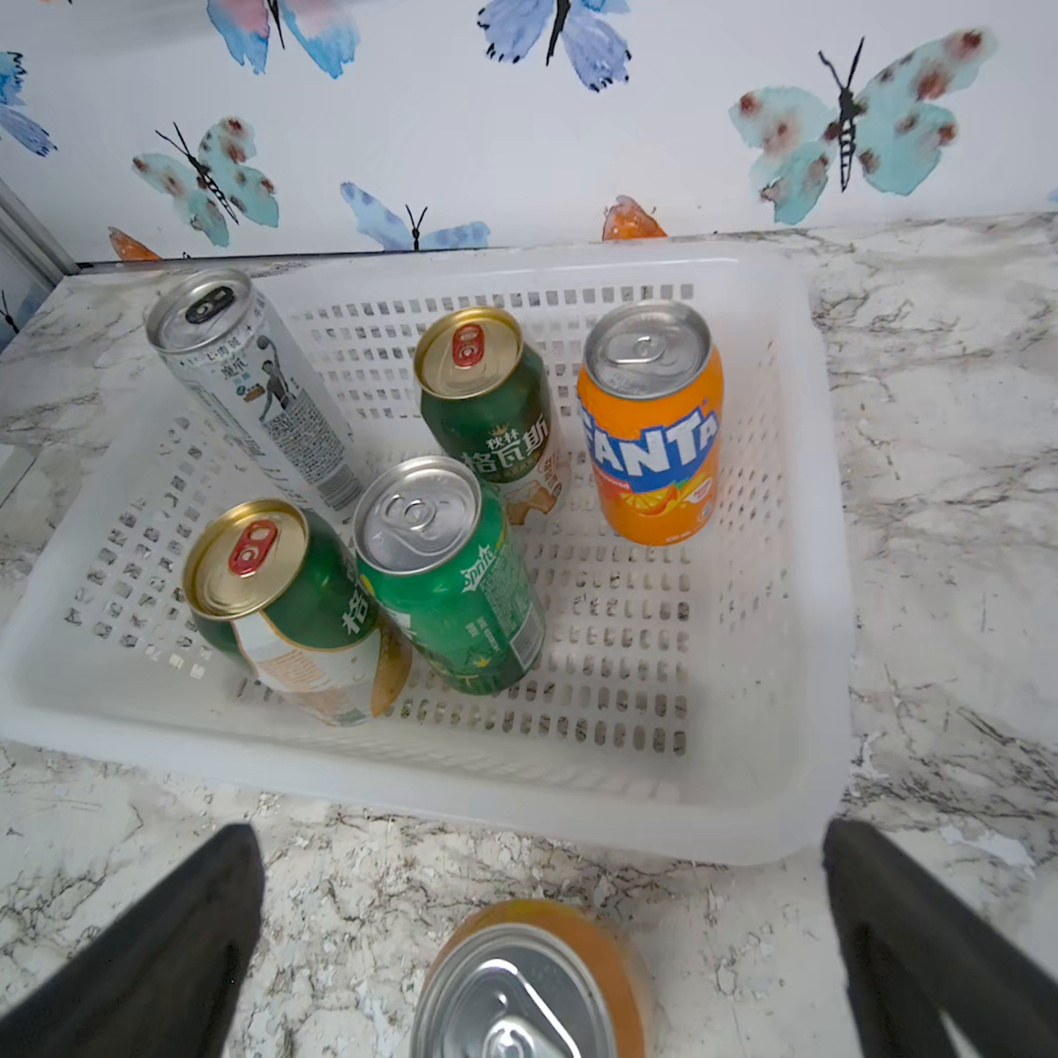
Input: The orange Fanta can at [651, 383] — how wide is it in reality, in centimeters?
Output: 5.9 centimeters
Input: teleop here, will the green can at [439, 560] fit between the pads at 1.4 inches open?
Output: No
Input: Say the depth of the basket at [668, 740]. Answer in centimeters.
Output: 27.9 centimeters
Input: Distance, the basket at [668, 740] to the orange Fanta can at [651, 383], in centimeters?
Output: 15.4 centimeters
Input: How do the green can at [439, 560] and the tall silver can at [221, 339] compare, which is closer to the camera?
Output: The green can
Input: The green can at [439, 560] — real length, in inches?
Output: 4.6 inches
